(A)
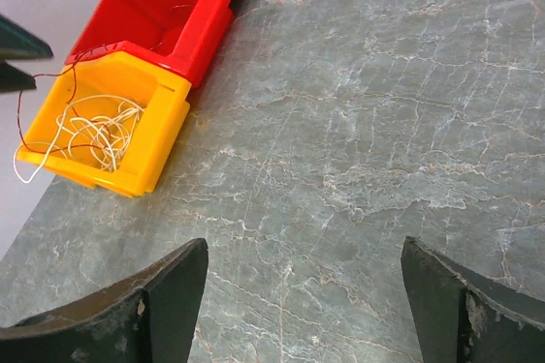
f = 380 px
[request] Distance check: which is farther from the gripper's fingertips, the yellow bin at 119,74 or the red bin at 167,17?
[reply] red bin
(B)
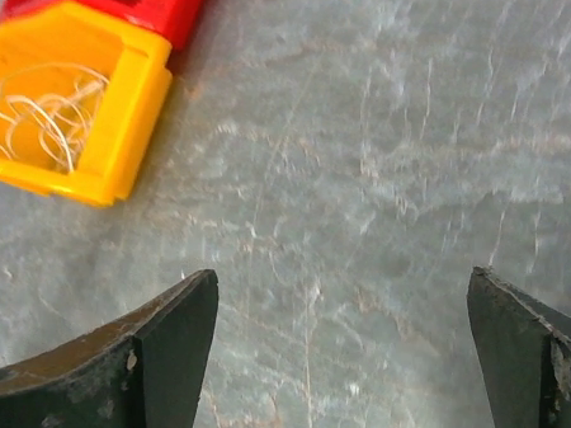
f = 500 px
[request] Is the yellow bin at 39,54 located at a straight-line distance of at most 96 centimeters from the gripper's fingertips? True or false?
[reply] True
